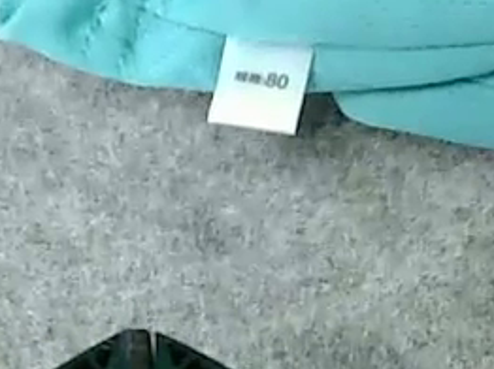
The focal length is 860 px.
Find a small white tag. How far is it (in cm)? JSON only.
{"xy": [263, 87], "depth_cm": 13.8}
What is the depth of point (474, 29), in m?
0.139
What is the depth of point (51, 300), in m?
0.176
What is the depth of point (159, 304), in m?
0.176
